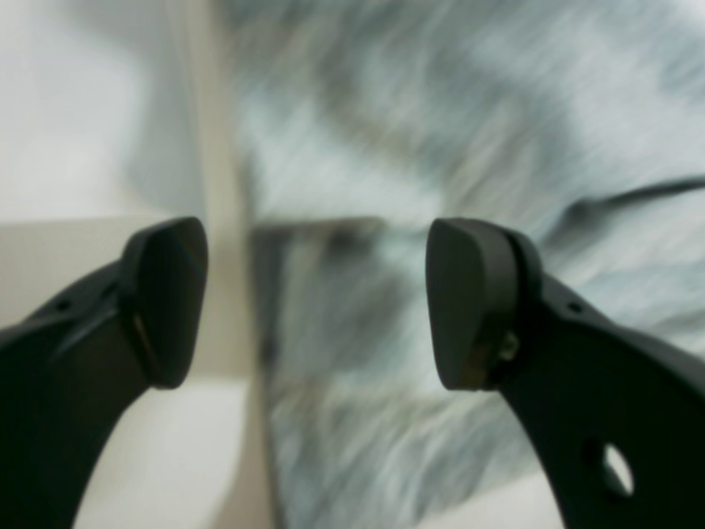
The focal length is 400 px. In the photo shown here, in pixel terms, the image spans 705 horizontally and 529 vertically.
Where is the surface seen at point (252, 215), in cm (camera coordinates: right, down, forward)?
(-3.0, -1.5, 11.9)

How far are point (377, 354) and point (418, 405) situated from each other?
2.8 cm

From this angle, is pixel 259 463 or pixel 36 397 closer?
pixel 36 397

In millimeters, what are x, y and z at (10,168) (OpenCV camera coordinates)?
(-90, -25, 99)

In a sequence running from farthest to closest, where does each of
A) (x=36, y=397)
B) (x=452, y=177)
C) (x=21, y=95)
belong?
1. (x=452, y=177)
2. (x=21, y=95)
3. (x=36, y=397)

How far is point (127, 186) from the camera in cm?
10.8

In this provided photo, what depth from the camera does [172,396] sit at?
0.124 meters

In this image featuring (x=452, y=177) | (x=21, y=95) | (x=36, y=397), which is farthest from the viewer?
(x=452, y=177)

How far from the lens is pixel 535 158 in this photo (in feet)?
0.466

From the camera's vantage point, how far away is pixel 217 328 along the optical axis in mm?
124

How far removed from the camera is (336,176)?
0.405 ft

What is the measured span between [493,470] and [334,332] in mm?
97

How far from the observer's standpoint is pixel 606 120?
0.147 metres

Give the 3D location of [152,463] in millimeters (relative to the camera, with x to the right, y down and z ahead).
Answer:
(-66, 66, 127)

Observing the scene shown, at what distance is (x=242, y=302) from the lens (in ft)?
0.408

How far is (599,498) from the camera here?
65mm

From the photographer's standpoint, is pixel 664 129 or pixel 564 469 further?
pixel 664 129

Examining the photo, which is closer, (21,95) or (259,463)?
(21,95)

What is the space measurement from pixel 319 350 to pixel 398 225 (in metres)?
0.050

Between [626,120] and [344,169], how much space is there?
4.17 inches

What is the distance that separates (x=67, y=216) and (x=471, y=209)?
124mm

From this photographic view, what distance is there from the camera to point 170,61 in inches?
4.11

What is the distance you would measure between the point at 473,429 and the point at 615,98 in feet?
0.435
